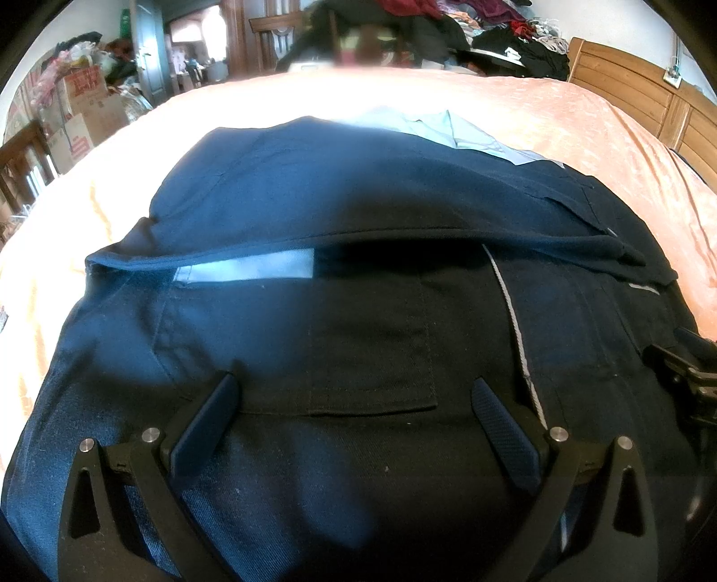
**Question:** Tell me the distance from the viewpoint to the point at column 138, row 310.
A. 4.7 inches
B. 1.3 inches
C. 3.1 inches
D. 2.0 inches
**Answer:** A

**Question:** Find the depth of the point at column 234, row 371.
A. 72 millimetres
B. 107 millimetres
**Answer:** B

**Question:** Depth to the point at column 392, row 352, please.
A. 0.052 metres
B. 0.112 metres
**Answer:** B

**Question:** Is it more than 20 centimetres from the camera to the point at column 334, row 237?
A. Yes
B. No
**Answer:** B

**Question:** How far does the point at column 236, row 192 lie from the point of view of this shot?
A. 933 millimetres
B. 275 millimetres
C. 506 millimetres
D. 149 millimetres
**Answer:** D

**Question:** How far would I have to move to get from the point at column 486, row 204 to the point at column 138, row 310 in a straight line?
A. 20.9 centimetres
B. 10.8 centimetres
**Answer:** A

